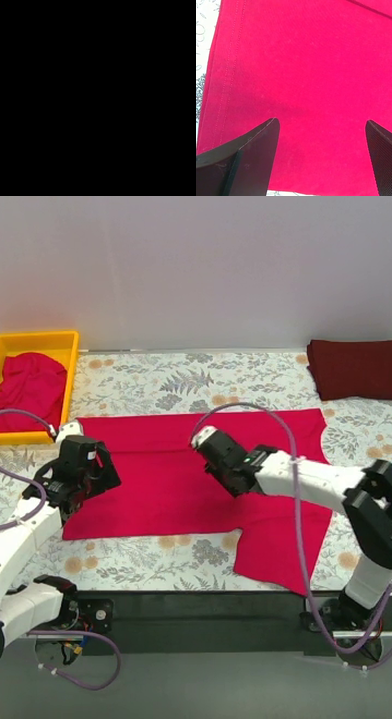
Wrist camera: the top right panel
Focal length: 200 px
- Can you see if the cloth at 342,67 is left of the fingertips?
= No
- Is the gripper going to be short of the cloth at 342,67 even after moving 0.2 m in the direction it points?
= No
